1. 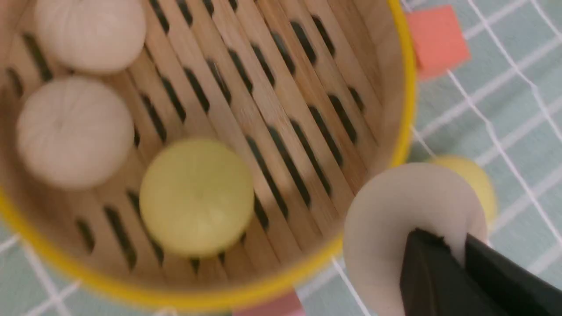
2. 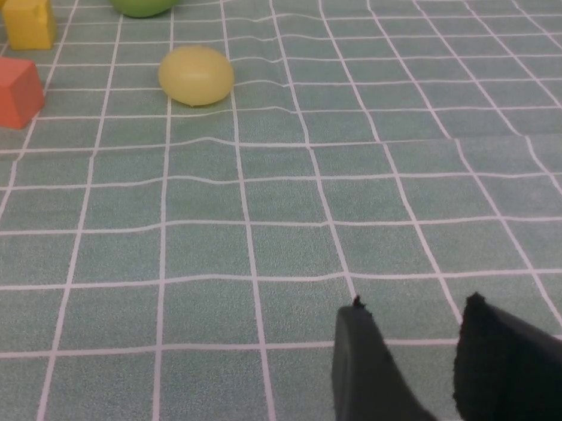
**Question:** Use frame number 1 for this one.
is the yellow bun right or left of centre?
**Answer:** left

